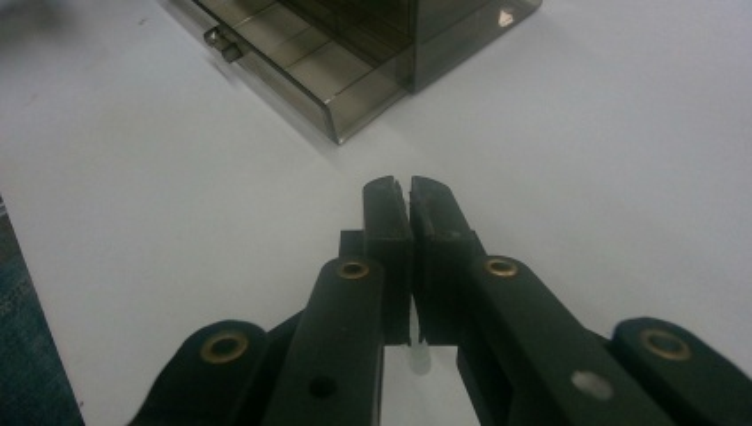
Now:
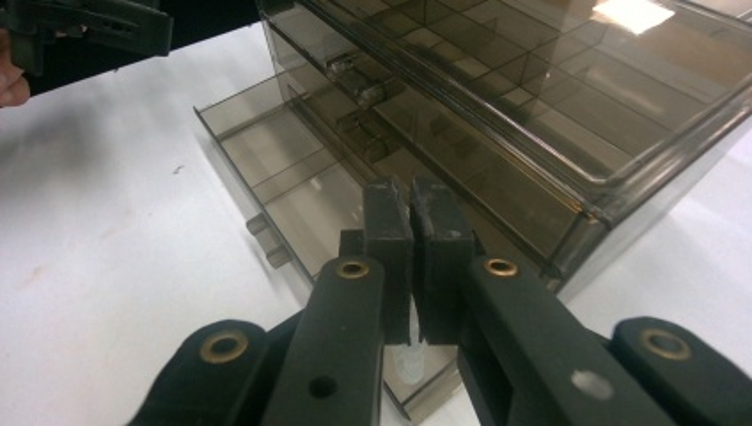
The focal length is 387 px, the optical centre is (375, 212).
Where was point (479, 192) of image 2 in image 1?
out of view
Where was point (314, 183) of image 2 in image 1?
[259, 17]
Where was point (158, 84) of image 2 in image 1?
out of view
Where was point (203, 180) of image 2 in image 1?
[165, 26]
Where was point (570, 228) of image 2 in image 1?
out of view
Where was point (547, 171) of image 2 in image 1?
out of view
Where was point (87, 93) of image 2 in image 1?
out of view
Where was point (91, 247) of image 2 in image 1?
[77, 77]
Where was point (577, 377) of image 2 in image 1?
on the gripper
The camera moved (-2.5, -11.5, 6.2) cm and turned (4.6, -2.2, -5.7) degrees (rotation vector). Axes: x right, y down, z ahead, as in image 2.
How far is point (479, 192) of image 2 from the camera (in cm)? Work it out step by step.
Match in image 1: out of view, so can't triangulate
Depth ≈ 14.2 cm
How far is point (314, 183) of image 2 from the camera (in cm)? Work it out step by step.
Match in image 1: (259, 17)
Lens distortion: small
Corrected for the turn = (259, 17) rotated by (-4.6, 2.2, 5.7) degrees = (296, 47)
Disparity in y = 47 − 183 = -136 px
Pixels from centre = 47 − 212 = -165 px
Depth = (focal length × move down − pixels from centre × move ahead) ÷ disparity = (387 × (-11.5) − (-165) × 6.2) ÷ (-136) = (-4450.5 − (-1023)) ÷ (-136) = -3427.5 ÷ (-136) = 25.2 cm
